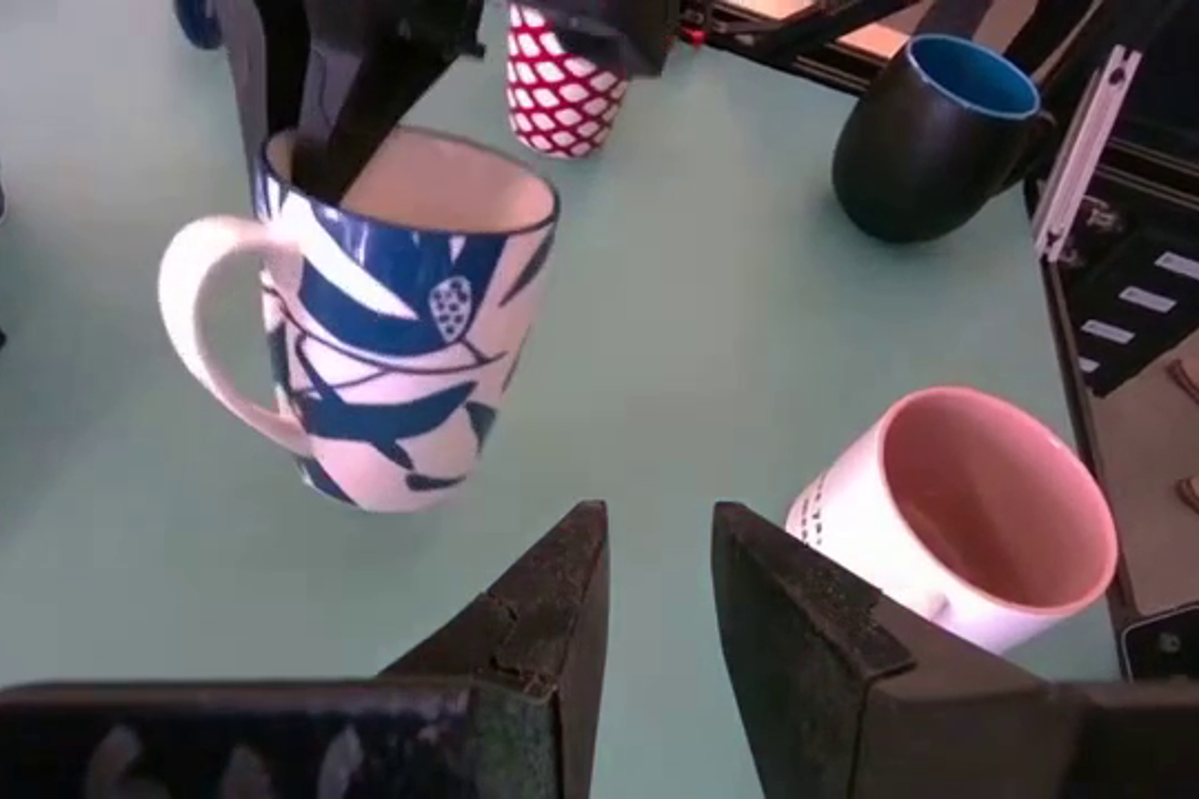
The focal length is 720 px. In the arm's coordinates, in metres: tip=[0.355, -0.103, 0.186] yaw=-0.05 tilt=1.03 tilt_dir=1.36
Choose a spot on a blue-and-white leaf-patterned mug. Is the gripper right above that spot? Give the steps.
Blue-and-white leaf-patterned mug: pixel (396, 311)
Going straight down, the gripper lands at: (494, 776)
Offset right in the picture ≈ -0.051 m
Offset up in the picture ≈ 0.079 m
Picture right, in the arm's axes = (cos(yaw), sin(yaw)) = (cos(-0.05), sin(-0.05)) = (0.999, -0.050)
Picture up, in the arm's axes = (-sin(yaw), cos(yaw)) = (0.050, 0.999)
Move = offset right * picture right + offset up * picture up = -0.051 * (0.999, -0.050) + 0.079 * (0.050, 0.999) = (-0.047, 0.081) m
Goal = tip + move = (0.355, -0.103) + (-0.047, 0.081) = (0.308, -0.022) m
Distance to move = sqrt((-0.047)^2 + 0.081^2) = 0.094 m
Lined up (within 0.02 m)? 0.094 >= 0.02, so no
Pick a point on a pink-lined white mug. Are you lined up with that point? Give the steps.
Pink-lined white mug: pixel (958, 533)
Going straight down, the gripper lands at: (494, 776)
Offset right in the picture ≈ 0.199 m
Offset up in the picture ≈ 0.104 m
Picture right, in the arm's axes = (cos(yaw), sin(yaw)) = (cos(-0.05), sin(-0.05)) = (0.999, -0.050)
Picture up, in the arm's axes = (-sin(yaw), cos(yaw)) = (0.050, 0.999)
Move = offset right * picture right + offset up * picture up = 0.199 * (0.999, -0.050) + 0.104 * (0.050, 0.999) = (0.204, 0.094) m
Goal = tip + move = (0.355, -0.103) + (0.204, 0.094) = (0.559, -0.009) m
Distance to move = sqrt(0.204^2 + 0.094^2) = 0.225 m
Lined up (within 0.02 m)? 0.225 >= 0.02, so no
